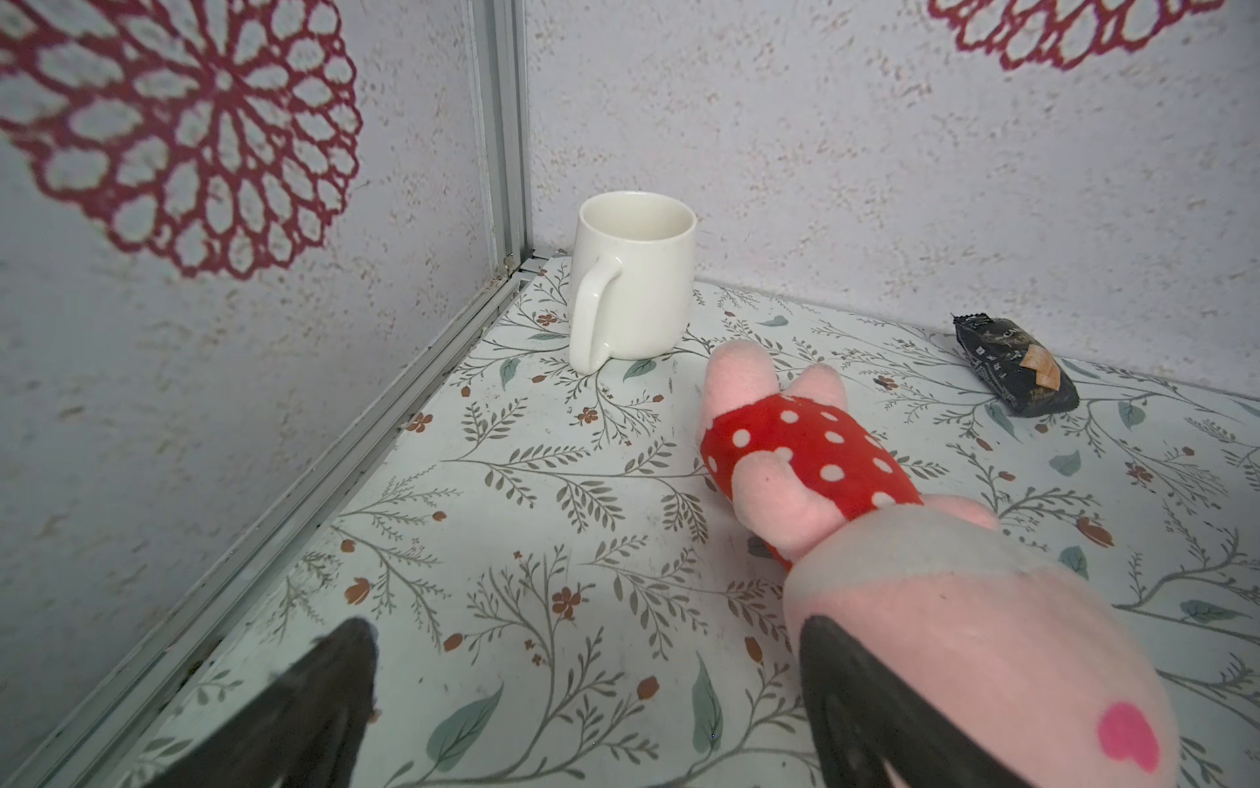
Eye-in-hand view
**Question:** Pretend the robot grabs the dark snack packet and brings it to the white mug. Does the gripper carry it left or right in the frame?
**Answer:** left

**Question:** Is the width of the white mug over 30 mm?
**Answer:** yes

